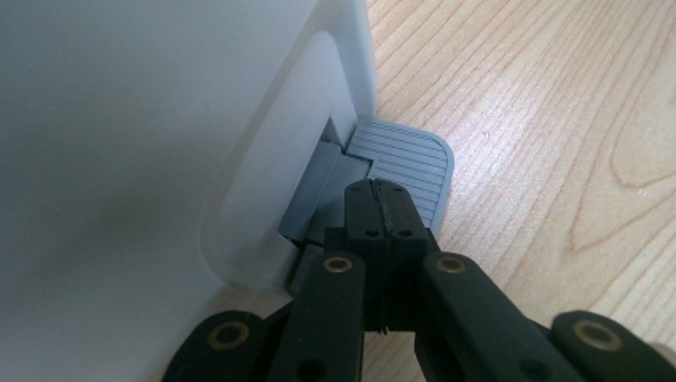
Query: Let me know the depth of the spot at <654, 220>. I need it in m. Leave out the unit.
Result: 0.106
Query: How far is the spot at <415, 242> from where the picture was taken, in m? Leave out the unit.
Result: 0.074
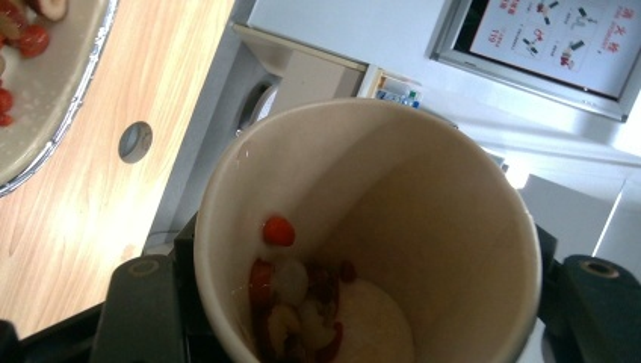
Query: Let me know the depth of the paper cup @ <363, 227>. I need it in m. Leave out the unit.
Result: 0.135
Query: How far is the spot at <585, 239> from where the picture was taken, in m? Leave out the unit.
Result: 1.875
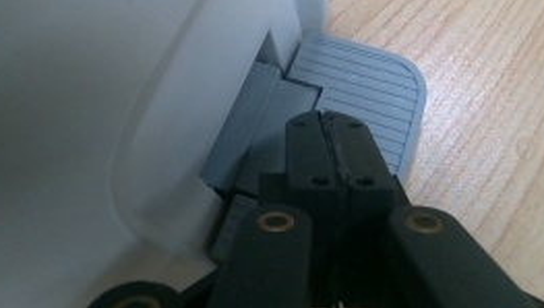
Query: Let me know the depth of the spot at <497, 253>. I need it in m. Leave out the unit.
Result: 0.110
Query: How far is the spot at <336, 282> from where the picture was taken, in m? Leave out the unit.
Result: 0.078
